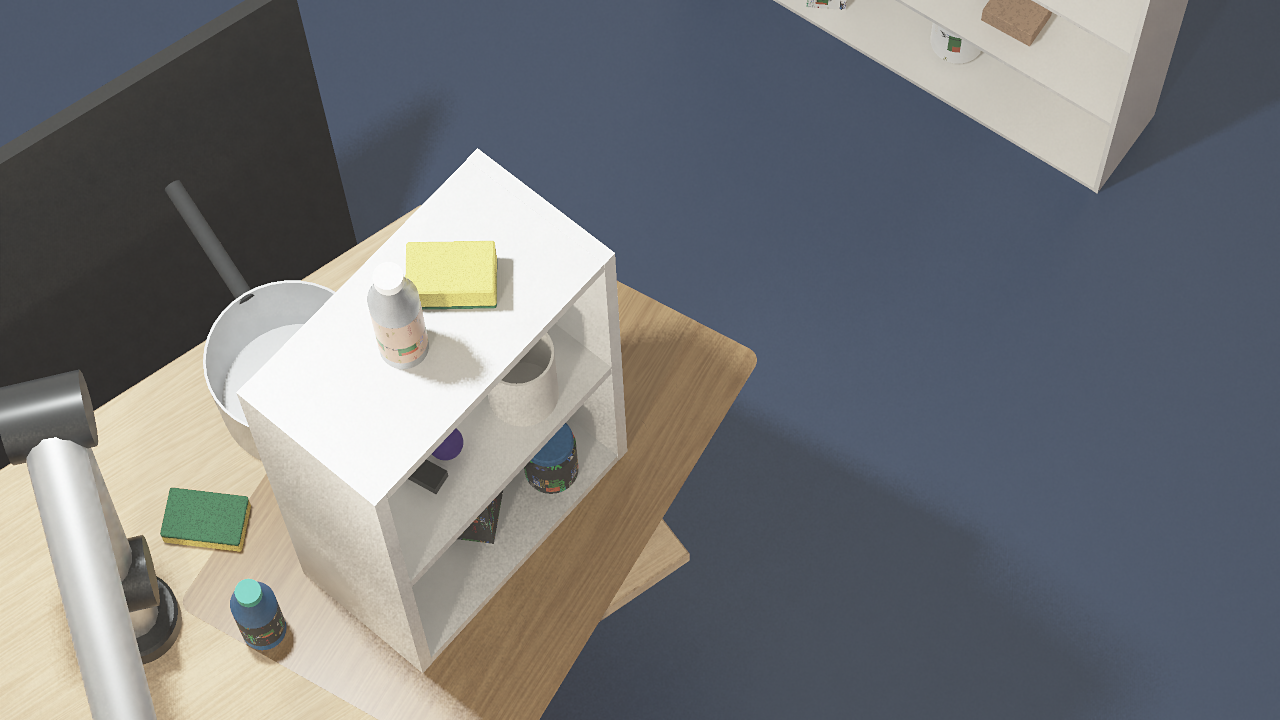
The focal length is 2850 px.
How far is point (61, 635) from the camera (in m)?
3.368
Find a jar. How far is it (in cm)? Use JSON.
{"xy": [554, 463], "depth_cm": 332.6}
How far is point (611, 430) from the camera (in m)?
3.370
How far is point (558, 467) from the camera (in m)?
3.338
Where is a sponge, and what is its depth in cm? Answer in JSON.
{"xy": [453, 273], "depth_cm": 290.6}
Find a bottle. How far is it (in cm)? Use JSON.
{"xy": [257, 614], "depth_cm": 326.2}
